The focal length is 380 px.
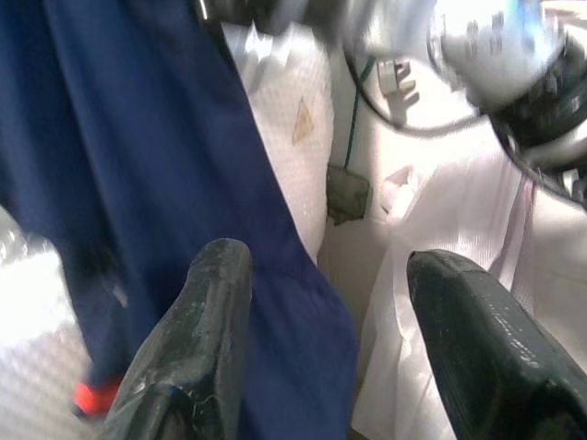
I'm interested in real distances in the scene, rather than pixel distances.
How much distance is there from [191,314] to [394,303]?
0.45m

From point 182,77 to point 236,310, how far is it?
5.90 inches

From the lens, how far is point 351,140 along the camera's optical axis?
0.50 m

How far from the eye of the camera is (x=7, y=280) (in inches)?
8.02

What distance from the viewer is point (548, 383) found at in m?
0.06

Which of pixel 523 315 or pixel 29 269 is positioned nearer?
pixel 523 315

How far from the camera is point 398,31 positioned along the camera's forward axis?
0.19m

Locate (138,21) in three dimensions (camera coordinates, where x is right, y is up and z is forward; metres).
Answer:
(-0.070, 0.090, 0.168)

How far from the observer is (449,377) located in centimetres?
7.7

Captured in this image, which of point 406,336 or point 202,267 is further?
point 406,336

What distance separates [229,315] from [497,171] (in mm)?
352

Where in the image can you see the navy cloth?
(137, 166)

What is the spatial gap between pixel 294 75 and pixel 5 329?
0.28 metres

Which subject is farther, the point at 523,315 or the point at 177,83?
the point at 177,83

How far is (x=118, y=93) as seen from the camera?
0.16 m

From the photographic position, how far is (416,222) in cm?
43.2

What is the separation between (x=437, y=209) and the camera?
0.41 meters

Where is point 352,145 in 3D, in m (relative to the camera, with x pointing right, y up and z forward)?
(0.078, 0.100, 0.499)
